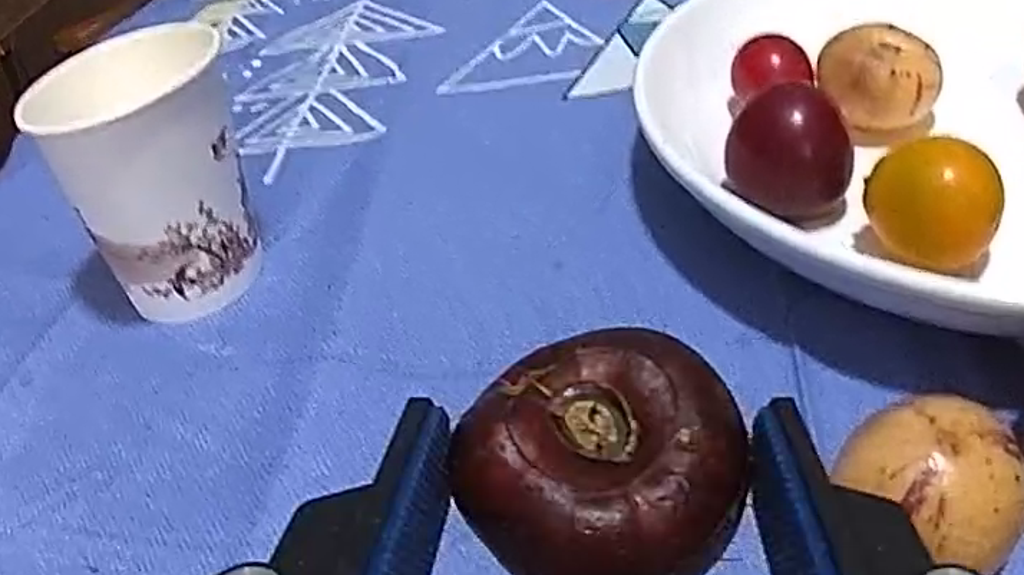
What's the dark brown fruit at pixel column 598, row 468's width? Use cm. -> Probably around 3.9cm.
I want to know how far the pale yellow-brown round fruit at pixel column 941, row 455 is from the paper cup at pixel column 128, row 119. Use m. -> About 0.225m.
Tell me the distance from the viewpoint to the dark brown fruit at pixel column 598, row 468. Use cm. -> 11.2cm, roughly.
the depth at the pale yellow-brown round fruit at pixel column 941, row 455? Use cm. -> It's about 15.6cm away.
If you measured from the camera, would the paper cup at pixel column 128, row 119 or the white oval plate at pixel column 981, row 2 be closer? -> I'd say the paper cup.
